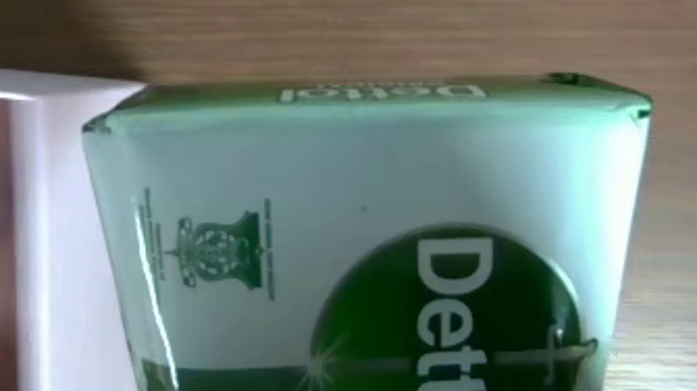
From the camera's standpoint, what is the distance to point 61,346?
0.664ft

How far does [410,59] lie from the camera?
10.40 inches

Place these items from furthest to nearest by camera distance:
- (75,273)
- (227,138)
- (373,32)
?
1. (373,32)
2. (75,273)
3. (227,138)

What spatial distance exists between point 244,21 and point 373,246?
218 millimetres

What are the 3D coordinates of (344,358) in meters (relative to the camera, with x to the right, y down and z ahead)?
(0.000, 0.016, 0.068)

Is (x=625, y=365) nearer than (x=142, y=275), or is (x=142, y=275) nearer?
(x=142, y=275)

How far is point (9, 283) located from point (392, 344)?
10.63 inches

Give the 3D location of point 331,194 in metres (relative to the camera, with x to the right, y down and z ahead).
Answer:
(-0.002, 0.000, 0.063)

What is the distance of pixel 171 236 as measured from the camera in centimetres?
6.4

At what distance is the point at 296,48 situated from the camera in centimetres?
26.6

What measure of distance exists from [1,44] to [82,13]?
36 millimetres

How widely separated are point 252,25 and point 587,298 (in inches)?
8.69

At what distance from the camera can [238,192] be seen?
6.3 cm

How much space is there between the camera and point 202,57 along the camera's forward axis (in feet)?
0.880

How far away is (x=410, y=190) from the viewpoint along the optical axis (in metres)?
0.064

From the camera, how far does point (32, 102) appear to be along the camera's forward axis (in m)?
0.179

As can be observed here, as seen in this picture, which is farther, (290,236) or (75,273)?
(75,273)

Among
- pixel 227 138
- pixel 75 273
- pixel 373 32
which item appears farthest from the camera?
pixel 373 32

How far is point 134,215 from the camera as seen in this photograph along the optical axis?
0.064m

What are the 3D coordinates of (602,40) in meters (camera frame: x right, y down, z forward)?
(0.097, -0.059, 0.257)

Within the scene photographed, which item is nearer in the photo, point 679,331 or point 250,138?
point 250,138
